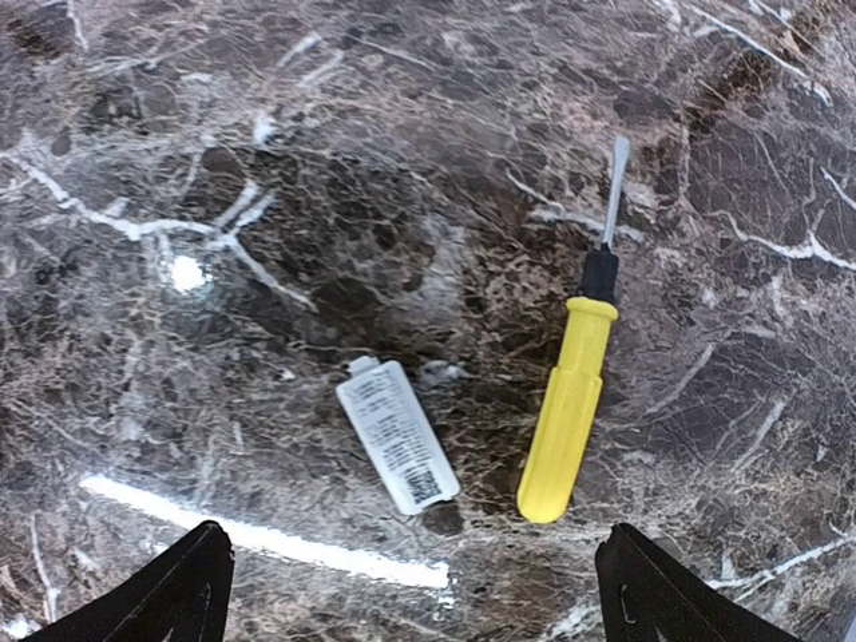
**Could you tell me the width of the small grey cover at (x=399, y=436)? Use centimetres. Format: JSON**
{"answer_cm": 2.4}

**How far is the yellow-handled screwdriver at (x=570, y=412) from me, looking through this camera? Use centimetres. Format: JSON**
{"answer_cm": 14.8}

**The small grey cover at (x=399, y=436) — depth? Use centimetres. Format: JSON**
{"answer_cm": 15.9}

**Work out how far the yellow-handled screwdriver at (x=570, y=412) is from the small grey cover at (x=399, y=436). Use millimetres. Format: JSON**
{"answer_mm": 60}

